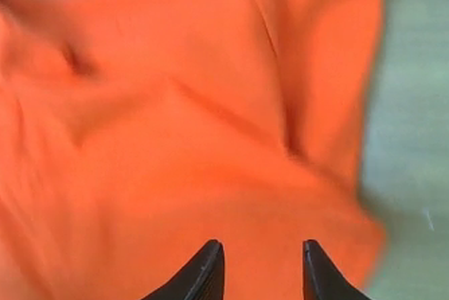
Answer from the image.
How far is it, along the gripper's heading, from the fingertips to the orange cloth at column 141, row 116? Round it.
4 inches.
Left of the end effector or right of it, where's the orange cloth?
Left.
